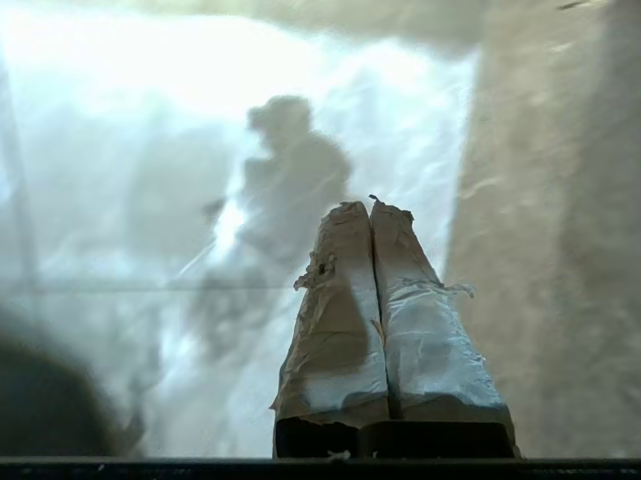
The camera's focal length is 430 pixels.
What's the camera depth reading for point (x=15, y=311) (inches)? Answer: About 19.6 in.
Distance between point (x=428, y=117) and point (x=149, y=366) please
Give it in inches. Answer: About 18.2 in, straight-line.
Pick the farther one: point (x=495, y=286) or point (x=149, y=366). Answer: Farther: point (x=149, y=366)
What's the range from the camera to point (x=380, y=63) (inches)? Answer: Somewhere near 18.5 in.
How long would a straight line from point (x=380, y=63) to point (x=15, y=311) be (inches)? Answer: I'd say 19.7 in.
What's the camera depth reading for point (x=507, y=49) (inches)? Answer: It's about 16.8 in away.
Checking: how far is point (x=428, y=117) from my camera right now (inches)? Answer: Its depth is about 19.6 in.
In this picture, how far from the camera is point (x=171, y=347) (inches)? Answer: It's about 21.4 in away.
